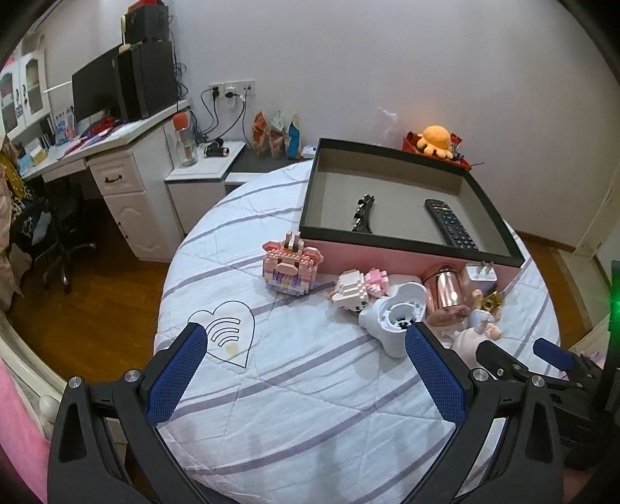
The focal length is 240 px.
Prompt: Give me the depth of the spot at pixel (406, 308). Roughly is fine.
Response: 19 cm.

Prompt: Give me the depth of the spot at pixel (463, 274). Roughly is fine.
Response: 21 cm.

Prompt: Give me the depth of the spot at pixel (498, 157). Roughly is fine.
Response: 103 cm.

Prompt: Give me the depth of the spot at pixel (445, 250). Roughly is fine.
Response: 21 cm.

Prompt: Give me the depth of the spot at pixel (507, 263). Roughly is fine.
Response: 21 cm.

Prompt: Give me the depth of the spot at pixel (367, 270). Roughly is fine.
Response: 24 cm.

